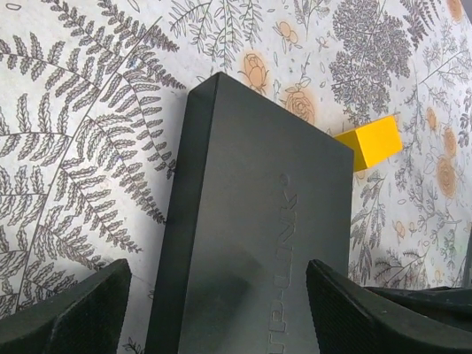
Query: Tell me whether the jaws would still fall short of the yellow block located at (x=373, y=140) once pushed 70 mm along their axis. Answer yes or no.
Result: yes
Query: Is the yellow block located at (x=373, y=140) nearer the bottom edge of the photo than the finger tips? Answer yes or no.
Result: no
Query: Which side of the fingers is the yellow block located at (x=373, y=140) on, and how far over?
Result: 94 mm to the right
